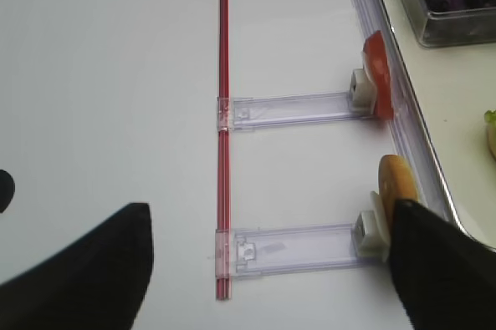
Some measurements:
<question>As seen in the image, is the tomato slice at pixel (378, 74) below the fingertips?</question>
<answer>No.</answer>
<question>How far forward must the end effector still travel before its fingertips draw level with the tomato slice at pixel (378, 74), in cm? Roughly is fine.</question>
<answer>I'd say 25 cm.</answer>
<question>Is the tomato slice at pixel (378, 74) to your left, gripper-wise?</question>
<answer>No</answer>
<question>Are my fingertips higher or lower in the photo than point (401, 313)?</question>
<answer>The fingertips are higher in the photo.</answer>
